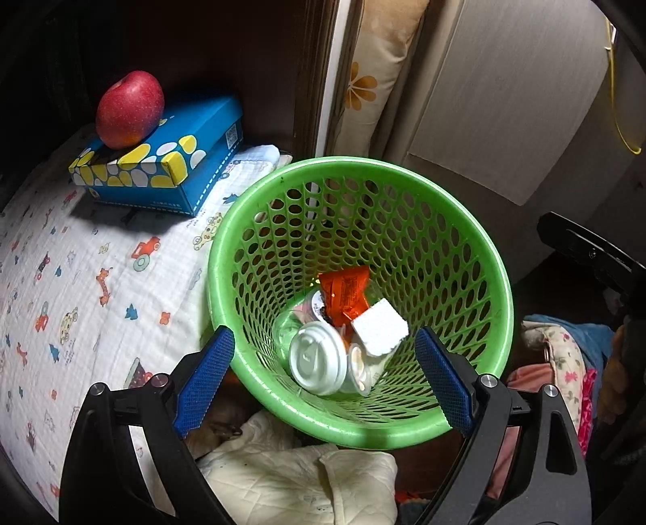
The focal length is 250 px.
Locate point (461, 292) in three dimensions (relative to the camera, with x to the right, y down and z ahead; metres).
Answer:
(0.154, 0.036, 0.250)

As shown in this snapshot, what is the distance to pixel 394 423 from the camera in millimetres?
131

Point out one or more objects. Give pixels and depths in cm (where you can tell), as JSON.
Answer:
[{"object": "white foam block", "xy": [379, 327], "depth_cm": 30.6}, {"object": "white cup lid", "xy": [316, 358]}, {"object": "green perforated trash basket", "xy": [464, 226], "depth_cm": 23.9}, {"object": "orange wrapper", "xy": [347, 291], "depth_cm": 36.2}, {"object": "blue tissue box", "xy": [169, 162], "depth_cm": 17.9}, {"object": "cartoon-print bedsheet", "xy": [80, 275]}]

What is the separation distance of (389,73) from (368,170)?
387 mm

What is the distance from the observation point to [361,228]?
0.328 m

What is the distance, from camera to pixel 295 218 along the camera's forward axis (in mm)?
286

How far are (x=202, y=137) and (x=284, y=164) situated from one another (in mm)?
130

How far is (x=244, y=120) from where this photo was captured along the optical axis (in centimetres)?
29.6

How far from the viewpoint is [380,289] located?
1.278 feet

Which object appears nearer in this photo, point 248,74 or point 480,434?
point 480,434

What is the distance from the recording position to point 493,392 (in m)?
0.060

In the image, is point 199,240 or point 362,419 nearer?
point 362,419

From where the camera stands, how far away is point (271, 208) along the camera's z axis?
23.7cm

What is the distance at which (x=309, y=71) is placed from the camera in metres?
0.241

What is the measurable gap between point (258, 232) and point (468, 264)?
0.224 m

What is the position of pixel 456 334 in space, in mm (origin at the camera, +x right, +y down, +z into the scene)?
(142, 79, 236)

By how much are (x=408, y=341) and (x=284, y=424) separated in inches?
15.84
